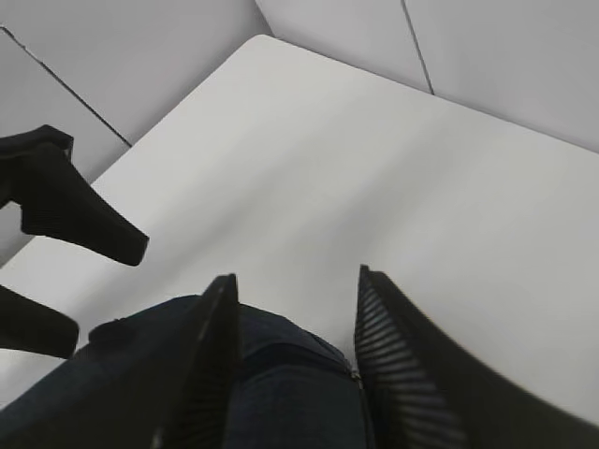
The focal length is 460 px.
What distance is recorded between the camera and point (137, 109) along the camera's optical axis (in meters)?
0.790

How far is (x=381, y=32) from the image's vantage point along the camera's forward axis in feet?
1.761

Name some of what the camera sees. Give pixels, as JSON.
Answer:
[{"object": "bag", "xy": [280, 393]}]

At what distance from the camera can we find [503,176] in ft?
1.369

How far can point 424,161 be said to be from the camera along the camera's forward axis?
0.473 meters

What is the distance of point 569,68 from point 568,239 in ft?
0.428

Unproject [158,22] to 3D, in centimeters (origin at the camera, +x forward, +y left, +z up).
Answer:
(74.4, 23.0, 29.7)

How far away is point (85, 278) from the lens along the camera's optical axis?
64.1 centimetres

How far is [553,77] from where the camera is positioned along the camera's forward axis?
0.372m

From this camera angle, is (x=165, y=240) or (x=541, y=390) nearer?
(x=541, y=390)

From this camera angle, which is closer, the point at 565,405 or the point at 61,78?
the point at 565,405

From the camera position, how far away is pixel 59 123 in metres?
0.730

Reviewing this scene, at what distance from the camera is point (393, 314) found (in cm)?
9.3

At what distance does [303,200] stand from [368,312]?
42.0cm

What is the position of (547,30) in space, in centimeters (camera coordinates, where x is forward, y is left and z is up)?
(34.2, -18.2, 13.1)

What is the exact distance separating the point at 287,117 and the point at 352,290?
310mm

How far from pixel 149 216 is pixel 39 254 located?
9.16 inches

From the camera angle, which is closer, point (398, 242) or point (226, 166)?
point (398, 242)
